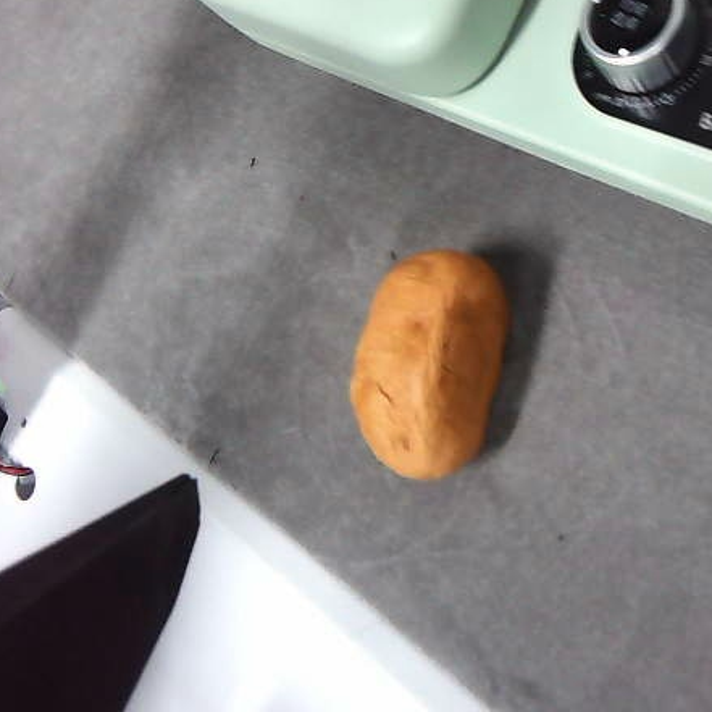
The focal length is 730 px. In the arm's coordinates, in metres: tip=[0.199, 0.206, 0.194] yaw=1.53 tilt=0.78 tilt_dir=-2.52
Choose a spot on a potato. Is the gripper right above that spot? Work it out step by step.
Potato: pixel (430, 349)
Going straight down, the gripper lands at: (706, 494)
Error right in the picture ~ -0.085 m
Error up in the picture ~ 0.052 m
Picture right, in the arm's axes = (cos(yaw), sin(yaw)) = (cos(1.53), sin(1.53)) = (0.041, 0.999)
Picture up, in the arm's axes = (-sin(yaw), cos(yaw)) = (-0.999, 0.041)
Move = error right * picture right + error up * picture up = -0.085 * (0.041, 0.999) + 0.052 * (-0.999, 0.041) = (-0.055, -0.083) m
New position = tip + move = (0.199, 0.206) + (-0.055, -0.083) = (0.144, 0.123) m
Distance to move = sqrt((-0.055)**2 + (-0.083)**2) = 0.100 m
Lined up (within 0.02 m)? 0.100 >= 0.02, so no
